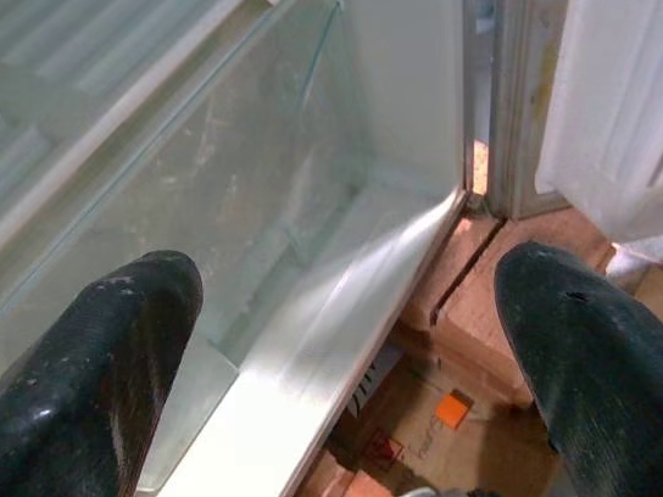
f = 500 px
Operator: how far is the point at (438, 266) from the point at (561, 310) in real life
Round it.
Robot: about 40 centimetres
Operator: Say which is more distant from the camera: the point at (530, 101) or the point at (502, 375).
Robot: the point at (502, 375)
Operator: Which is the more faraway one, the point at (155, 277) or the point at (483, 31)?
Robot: the point at (483, 31)
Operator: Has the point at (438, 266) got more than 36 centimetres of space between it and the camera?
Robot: yes
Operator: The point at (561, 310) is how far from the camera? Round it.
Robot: about 7 centimetres
